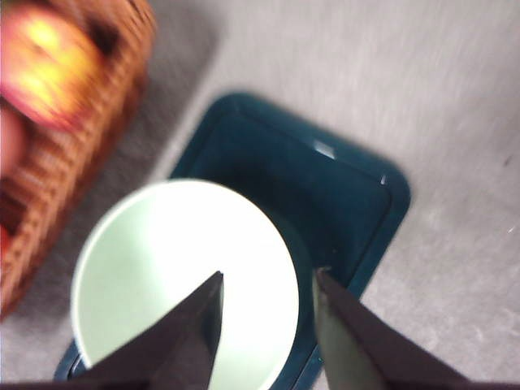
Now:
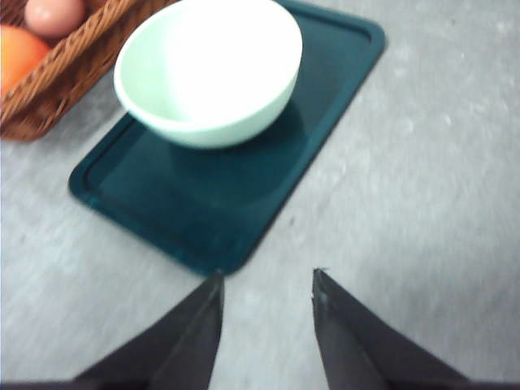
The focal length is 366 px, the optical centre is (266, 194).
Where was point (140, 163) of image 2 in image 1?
hidden
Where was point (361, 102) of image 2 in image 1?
[377, 294]
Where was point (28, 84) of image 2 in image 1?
out of view
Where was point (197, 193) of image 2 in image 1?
out of view
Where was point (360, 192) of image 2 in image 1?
out of view
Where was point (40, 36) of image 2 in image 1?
out of view
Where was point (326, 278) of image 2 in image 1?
on the gripper
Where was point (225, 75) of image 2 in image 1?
[210, 255]
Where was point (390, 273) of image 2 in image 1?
out of view
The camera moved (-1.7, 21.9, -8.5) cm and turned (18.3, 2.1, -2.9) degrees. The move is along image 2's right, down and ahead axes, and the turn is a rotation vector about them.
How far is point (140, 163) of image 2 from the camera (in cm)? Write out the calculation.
Match in image 1: hidden, so can't triangulate
Depth by eye ≈ 29.6 cm
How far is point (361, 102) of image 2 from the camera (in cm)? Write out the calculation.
Match in image 1: (377, 294)
Lens distortion: small
Without the rotation = (377, 294) rotated by (-18.3, -2.1, 2.9) degrees = (370, 441)
Shift in y = 441 - 102 = 339 px
Pixels from centre = 441 - 194 = 247 px
Depth = (focal length · move down - pixels from centre · move ahead) / shift = (366 · 21.9 - 247 · (-8.5)) / 339 = (8015.4 - (-2099.5)) / 339 = 10114.9 / 339 = 29.8 cm
